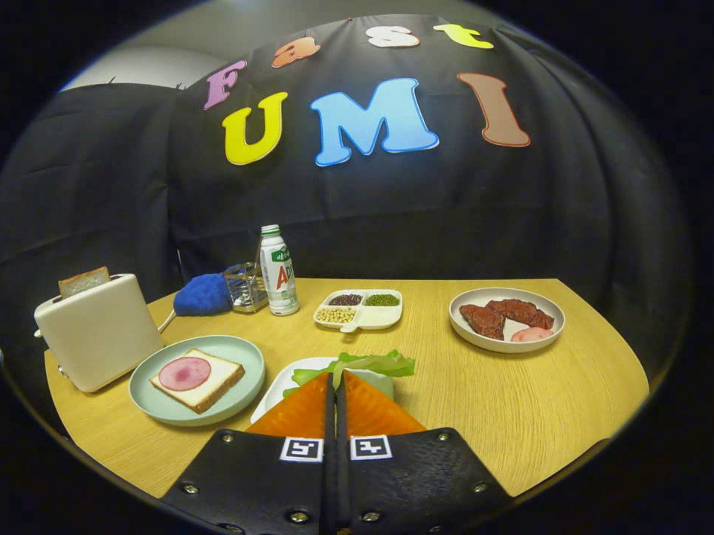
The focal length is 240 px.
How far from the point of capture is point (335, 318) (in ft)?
1.375

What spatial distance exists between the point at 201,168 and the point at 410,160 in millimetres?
827

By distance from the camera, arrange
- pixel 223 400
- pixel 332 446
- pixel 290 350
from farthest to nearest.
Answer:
pixel 290 350
pixel 223 400
pixel 332 446

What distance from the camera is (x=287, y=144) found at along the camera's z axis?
665 mm

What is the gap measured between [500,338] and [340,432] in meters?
0.313

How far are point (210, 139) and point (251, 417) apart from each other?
1.098 m

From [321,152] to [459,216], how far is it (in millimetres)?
437

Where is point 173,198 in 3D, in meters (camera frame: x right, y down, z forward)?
(-0.865, -0.399, 0.878)

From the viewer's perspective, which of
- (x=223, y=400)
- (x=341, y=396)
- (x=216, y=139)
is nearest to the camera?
(x=341, y=396)

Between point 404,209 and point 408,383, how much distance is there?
0.493m

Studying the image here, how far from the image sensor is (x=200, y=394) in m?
0.204

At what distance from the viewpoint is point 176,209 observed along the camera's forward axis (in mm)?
887

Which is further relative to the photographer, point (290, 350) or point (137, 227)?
point (137, 227)

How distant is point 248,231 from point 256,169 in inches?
10.09

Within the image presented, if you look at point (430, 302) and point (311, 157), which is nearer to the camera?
point (430, 302)

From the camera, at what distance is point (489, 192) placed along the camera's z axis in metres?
0.540

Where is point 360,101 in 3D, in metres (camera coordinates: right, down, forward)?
(0.022, -0.558, 0.551)

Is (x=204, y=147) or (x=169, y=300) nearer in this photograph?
(x=169, y=300)

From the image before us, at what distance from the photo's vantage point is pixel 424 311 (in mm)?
441

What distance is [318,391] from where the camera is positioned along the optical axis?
113 mm

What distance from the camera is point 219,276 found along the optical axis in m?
0.571

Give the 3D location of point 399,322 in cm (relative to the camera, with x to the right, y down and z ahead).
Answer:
(7.6, 10.9, 41.4)

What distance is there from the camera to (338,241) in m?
0.695
